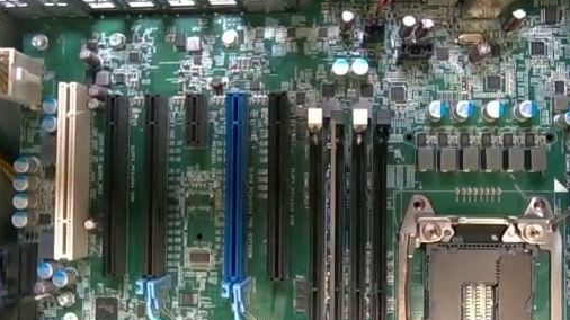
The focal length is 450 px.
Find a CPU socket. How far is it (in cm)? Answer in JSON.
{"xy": [482, 298], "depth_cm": 21.0}
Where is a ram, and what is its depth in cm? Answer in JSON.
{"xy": [332, 218], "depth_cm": 21.4}
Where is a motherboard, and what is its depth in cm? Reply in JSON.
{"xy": [274, 49], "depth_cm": 22.2}
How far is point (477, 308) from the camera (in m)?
0.21
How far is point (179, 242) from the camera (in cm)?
22.2
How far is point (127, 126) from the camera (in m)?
0.22
